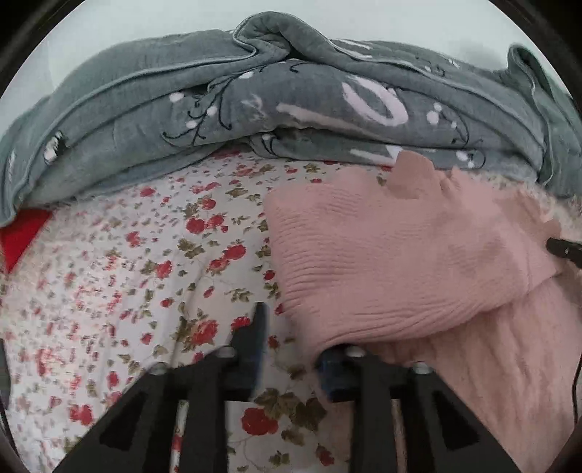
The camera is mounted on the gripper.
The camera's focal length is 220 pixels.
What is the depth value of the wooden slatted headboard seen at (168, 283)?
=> I can't spot any wooden slatted headboard.
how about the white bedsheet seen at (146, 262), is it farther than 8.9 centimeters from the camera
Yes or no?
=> Yes.
